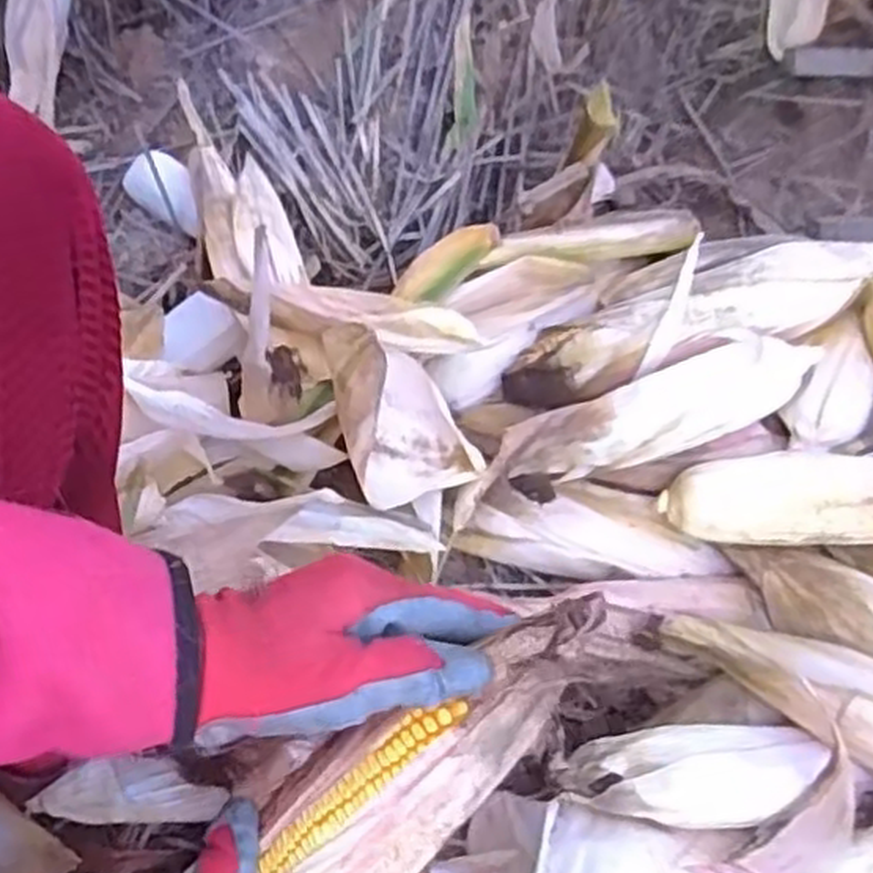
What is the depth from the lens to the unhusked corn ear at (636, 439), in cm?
67.0
